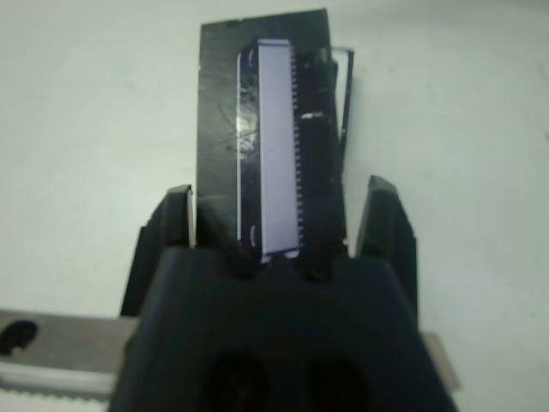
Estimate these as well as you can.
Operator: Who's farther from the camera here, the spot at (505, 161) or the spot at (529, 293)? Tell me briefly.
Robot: That's the spot at (505, 161).
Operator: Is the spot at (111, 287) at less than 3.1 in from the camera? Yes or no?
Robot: no
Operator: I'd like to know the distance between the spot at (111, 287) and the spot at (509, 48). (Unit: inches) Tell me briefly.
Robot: The distance is about 14.1 in.
